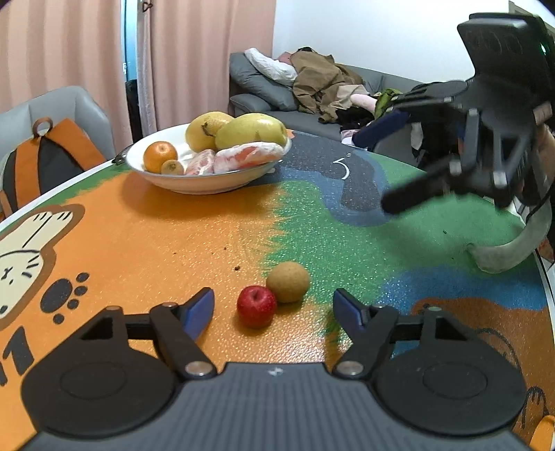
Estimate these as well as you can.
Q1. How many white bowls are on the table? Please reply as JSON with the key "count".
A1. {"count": 1}

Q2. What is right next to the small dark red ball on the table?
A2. A small tan ball

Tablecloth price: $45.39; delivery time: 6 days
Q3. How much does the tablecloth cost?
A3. The tablecloth costs $45.39.

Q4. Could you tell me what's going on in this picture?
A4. A black gripper reaches toward two small round objects on a colorful tablecloth, with a filled bowl, a black robotic hand and a seating area beyond.

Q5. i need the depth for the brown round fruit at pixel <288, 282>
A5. approx. 15.5 cm

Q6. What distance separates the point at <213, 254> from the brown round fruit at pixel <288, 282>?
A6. approx. 7.3 cm

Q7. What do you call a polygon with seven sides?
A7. A heptagon

